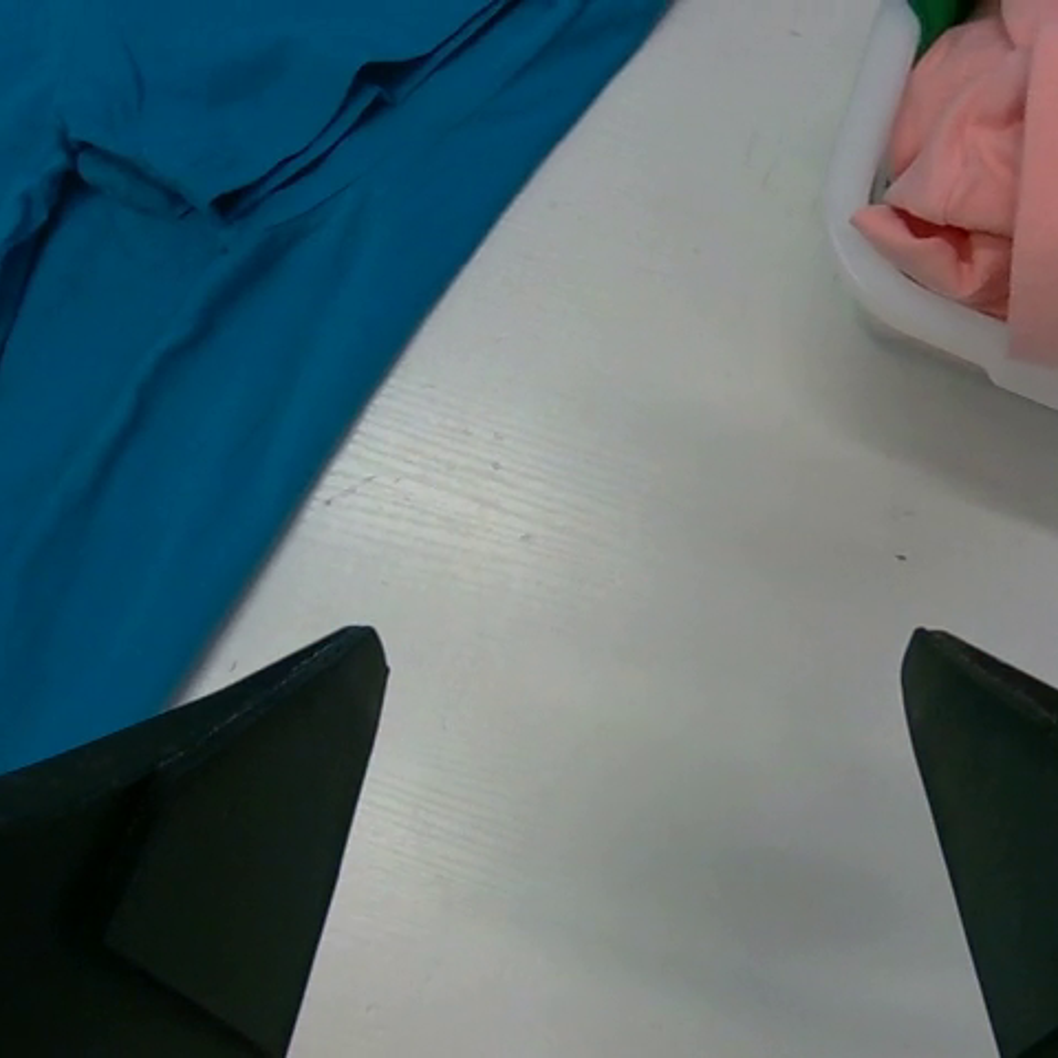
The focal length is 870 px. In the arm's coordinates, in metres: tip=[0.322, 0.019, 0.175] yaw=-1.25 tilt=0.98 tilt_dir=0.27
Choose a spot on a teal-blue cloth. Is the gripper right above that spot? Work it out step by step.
Teal-blue cloth: pixel (214, 203)
Going straight down, the gripper lands at: (612, 641)
Offset right in the image: about -0.148 m
Offset up in the image: about 0.162 m
Image right, in the arm's axes = (cos(yaw), sin(yaw)) = (cos(-1.25), sin(-1.25)) = (0.315, -0.949)
Image up, in the arm's axes = (-sin(yaw), cos(yaw)) = (0.949, 0.315)
Move = offset right * image right + offset up * image up = -0.148 * (0.315, -0.949) + 0.162 * (0.949, 0.315) = (0.107, 0.191) m
New position = tip + move = (0.322, 0.019) + (0.107, 0.191) = (0.429, 0.210) m
Distance to move = sqrt(0.107^2 + 0.191^2) = 0.219 m
Lined up (within 0.02 m)? 0.219 >= 0.02, so no
